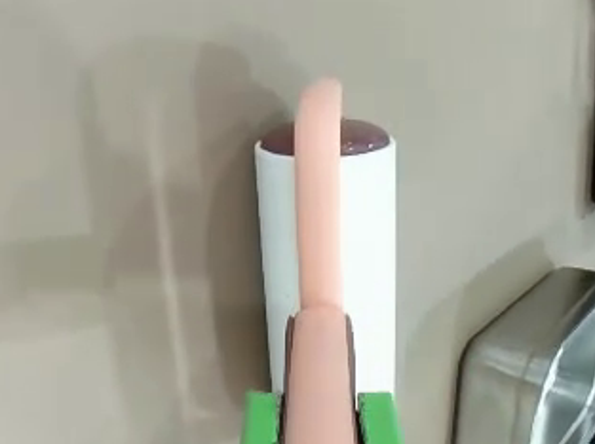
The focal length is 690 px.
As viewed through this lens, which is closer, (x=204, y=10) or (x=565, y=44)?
(x=204, y=10)

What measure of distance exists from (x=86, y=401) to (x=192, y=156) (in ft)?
0.259

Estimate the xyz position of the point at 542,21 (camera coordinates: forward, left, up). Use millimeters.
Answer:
(388, -147, 122)

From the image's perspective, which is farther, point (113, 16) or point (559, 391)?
point (559, 391)

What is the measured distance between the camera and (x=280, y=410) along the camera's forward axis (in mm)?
137

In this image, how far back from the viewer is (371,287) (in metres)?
0.202

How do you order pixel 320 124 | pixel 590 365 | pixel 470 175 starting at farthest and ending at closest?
pixel 590 365 → pixel 470 175 → pixel 320 124

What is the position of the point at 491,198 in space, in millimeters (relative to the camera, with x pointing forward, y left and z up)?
(371, -107, 14)

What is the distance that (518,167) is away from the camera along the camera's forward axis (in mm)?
393

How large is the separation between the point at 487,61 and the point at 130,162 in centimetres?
21.9

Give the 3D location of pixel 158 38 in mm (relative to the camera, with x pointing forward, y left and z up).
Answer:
(186, 39, 52)

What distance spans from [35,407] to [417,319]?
0.666 ft

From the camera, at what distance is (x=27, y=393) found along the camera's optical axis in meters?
0.173

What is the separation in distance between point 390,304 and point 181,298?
6.5 cm

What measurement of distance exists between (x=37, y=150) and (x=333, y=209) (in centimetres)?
7.6

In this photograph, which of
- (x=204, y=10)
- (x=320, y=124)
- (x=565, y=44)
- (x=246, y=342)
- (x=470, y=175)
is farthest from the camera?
(x=565, y=44)

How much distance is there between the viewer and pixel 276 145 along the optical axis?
0.202 m

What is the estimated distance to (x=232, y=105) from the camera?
21.3 centimetres

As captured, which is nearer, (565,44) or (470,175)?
(470,175)

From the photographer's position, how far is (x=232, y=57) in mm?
209

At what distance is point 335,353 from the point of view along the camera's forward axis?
0.488 ft

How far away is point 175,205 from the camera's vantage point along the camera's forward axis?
0.202m

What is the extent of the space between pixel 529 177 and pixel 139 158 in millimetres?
289
